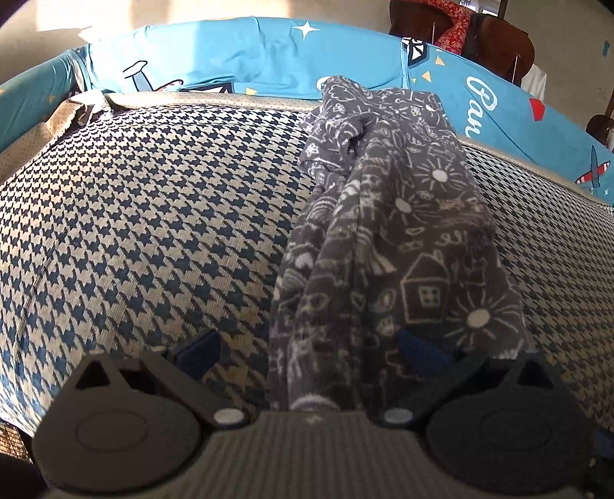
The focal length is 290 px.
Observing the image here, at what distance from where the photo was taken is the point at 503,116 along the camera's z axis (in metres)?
0.451

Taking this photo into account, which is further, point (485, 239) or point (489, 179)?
point (489, 179)

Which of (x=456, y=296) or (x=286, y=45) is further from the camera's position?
(x=286, y=45)

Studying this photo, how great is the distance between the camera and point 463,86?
42.9 cm

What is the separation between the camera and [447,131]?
359 millimetres

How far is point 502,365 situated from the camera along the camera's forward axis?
7.8 centimetres

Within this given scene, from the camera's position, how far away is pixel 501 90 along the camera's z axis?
1.388ft

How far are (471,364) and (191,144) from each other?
0.384m

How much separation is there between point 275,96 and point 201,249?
360mm

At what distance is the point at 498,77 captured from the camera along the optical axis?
0.421 meters

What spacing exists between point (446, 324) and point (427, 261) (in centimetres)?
4.4

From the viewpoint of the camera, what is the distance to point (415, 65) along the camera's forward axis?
16.37 inches

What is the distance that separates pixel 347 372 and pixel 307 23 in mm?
560

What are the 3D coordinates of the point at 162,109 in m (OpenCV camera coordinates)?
(-0.273, -0.282, 0.411)

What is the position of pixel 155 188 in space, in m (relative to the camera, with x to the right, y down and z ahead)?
(-0.174, -0.084, 0.273)

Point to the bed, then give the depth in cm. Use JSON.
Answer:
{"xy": [153, 230], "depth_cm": 23.1}

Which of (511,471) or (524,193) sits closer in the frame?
(511,471)

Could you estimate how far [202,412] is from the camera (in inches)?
2.38
